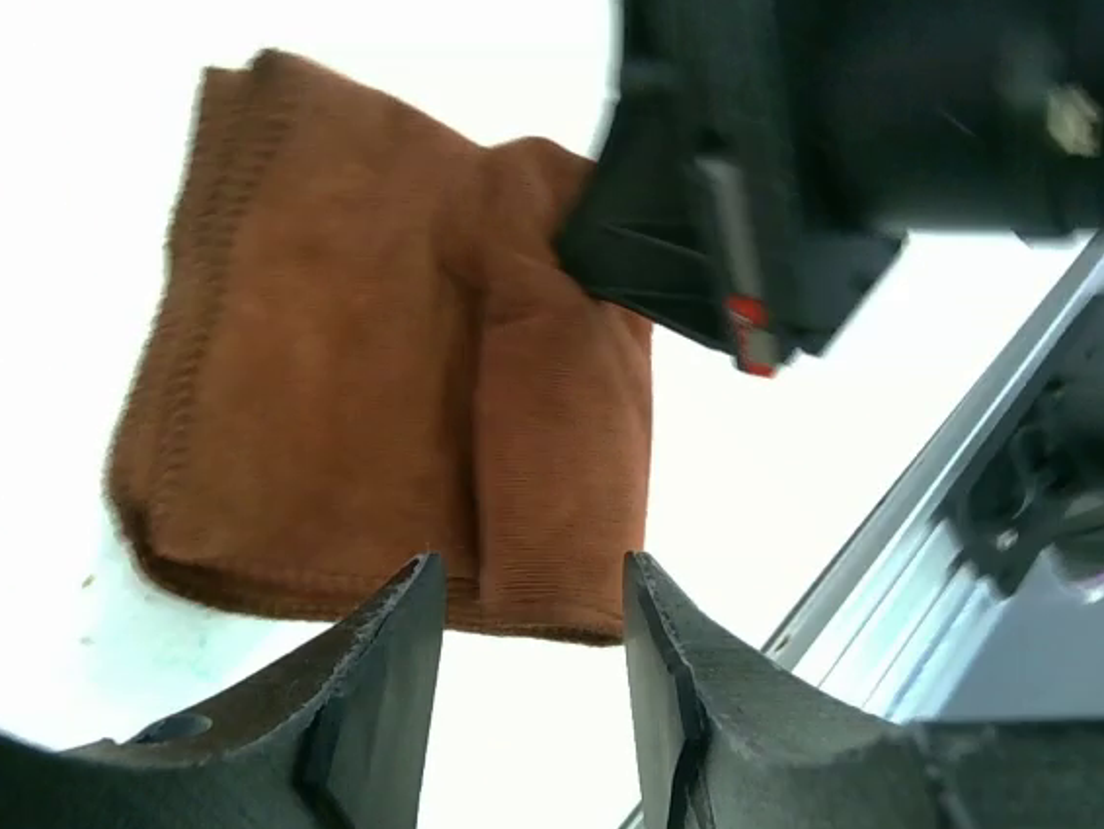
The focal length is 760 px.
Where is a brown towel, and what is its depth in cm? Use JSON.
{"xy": [377, 383], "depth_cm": 21.2}
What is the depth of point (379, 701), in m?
0.09
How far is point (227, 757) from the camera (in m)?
0.06
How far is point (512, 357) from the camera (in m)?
0.21
